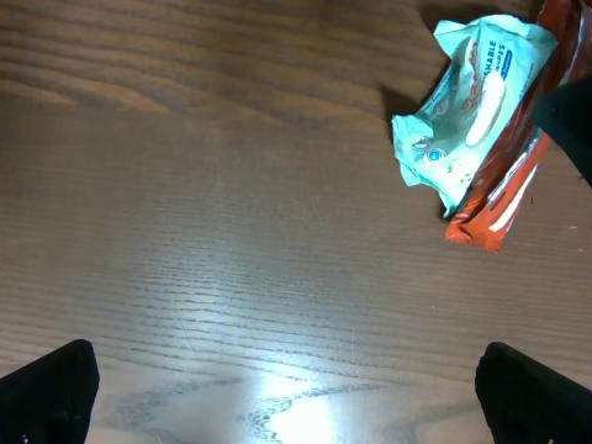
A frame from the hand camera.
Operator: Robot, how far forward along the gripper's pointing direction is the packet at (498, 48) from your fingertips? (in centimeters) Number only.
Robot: 17.7
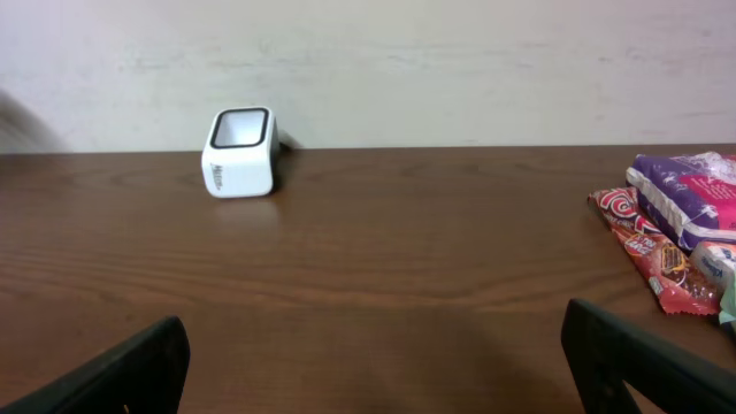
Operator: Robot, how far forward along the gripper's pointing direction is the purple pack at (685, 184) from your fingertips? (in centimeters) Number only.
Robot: 25.9
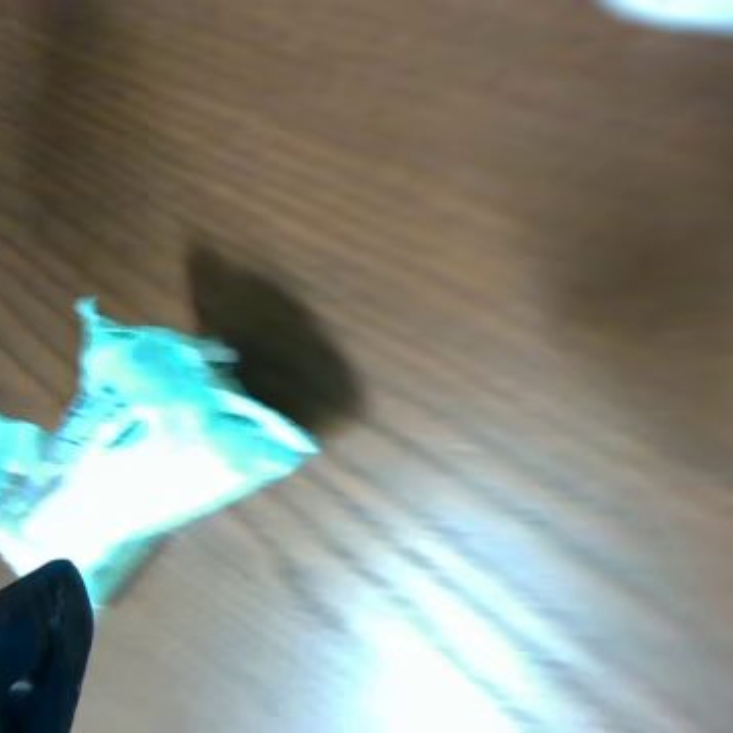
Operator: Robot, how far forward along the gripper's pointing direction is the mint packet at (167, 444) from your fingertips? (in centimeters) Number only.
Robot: 7.6
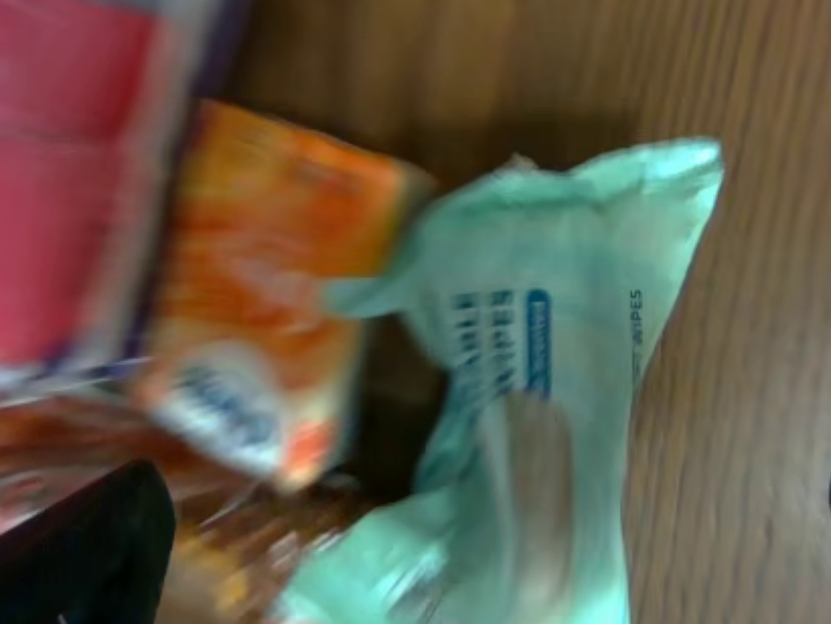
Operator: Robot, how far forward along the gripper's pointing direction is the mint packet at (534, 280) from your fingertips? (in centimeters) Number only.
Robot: 4.8
